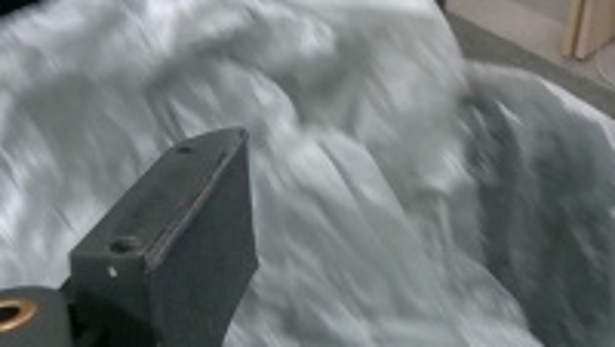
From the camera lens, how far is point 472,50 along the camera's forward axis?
1805 millimetres

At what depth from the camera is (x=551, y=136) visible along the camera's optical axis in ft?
0.716

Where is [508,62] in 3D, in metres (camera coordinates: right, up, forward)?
(0.549, 0.300, 1.753)

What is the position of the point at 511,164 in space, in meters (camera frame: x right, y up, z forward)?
(0.073, 0.003, 0.232)

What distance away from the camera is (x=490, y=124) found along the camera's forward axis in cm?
23.3

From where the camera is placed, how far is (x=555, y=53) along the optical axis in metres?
1.772

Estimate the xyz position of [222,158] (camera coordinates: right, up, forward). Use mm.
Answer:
(-11, 2, 93)

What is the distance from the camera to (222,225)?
0.296 ft

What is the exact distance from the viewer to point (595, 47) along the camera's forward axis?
1.758m

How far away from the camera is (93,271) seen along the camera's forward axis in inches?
2.83

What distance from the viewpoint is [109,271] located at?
0.235ft

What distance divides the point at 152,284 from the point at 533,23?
199.8 centimetres

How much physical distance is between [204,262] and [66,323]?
0.065ft

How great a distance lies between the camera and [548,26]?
73.92 inches

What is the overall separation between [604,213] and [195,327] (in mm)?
165
